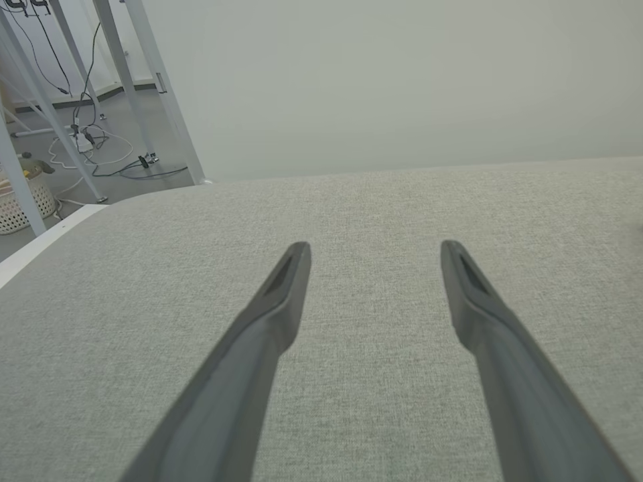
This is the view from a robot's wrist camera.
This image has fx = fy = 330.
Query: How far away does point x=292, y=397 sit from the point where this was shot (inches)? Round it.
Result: 7 inches
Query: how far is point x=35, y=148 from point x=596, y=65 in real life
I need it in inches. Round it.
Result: 104 inches
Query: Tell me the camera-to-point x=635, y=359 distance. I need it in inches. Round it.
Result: 6 inches
